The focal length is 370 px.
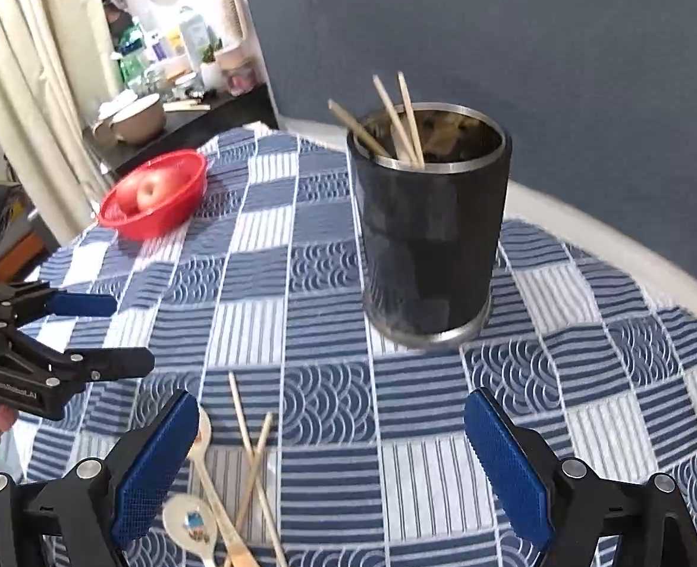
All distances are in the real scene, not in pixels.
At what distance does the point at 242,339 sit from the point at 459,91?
0.372 meters

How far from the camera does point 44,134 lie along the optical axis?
737 millimetres

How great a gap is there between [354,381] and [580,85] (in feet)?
1.164

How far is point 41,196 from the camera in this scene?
84.6 centimetres

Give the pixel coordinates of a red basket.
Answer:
[156,193]

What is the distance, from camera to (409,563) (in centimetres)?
18.2

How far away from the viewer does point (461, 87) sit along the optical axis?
378mm

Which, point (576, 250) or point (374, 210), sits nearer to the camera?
point (374, 210)

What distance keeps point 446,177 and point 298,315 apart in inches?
7.76

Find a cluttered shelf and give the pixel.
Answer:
[162,107]

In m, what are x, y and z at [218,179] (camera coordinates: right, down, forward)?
(-0.198, -0.162, 0.525)

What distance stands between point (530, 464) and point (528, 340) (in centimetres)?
23.4

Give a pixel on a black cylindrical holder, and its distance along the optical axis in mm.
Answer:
(429, 232), 209 mm

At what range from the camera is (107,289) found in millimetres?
398

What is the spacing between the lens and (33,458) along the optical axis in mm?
241

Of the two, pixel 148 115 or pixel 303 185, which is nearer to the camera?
pixel 303 185

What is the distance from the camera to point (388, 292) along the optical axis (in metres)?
0.268

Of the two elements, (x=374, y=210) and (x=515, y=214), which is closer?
(x=374, y=210)

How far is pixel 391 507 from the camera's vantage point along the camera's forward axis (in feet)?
0.690

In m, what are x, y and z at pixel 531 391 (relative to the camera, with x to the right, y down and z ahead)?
(0.142, 0.082, 0.249)
